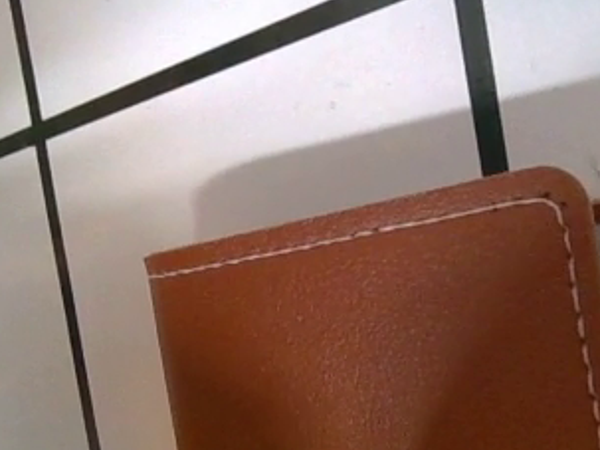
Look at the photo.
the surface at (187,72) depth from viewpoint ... 5.4 inches.
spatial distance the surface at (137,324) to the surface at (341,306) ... 2.6 inches.
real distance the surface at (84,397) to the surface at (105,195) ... 1.7 inches.
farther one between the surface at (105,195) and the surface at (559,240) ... The surface at (105,195).
